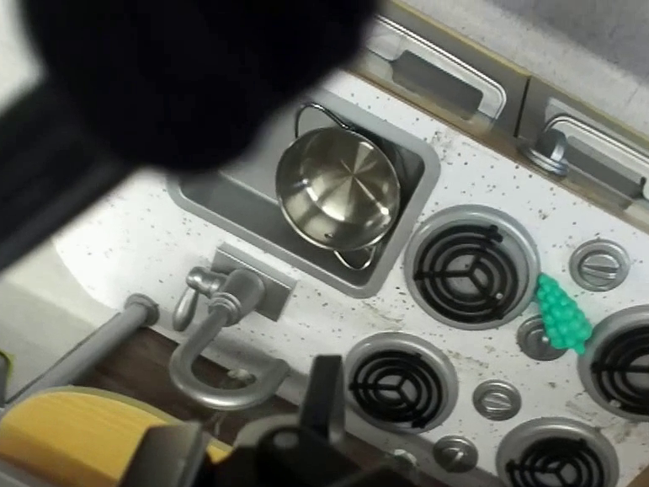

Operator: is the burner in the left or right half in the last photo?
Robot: right
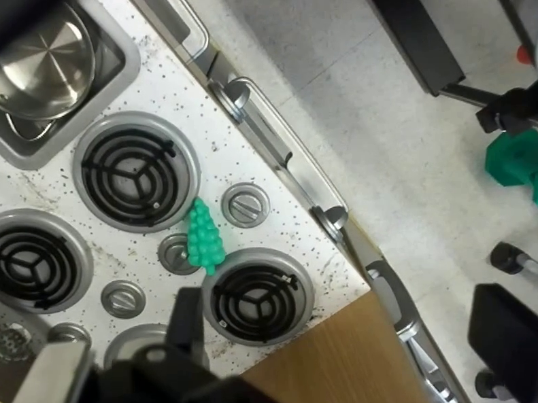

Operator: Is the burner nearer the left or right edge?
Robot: left
